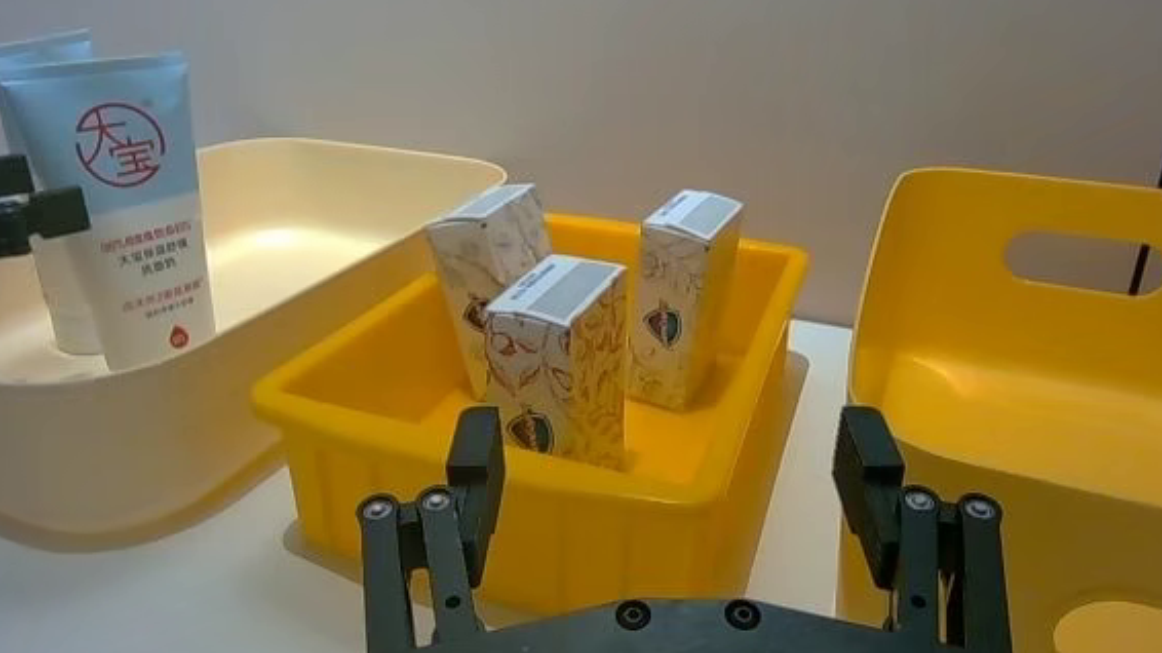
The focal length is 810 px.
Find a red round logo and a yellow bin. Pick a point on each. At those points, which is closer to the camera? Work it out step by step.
Red round logo: at (122, 146), depth ~ 36.3 cm
Yellow bin: at (1107, 413), depth ~ 43.1 cm
Depths: 36.3 < 43.1
Closer: red round logo
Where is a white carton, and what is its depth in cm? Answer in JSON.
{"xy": [557, 331], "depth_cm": 28.5}
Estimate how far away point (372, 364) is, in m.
0.36
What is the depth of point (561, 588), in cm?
28.1
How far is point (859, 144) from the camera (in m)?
0.49
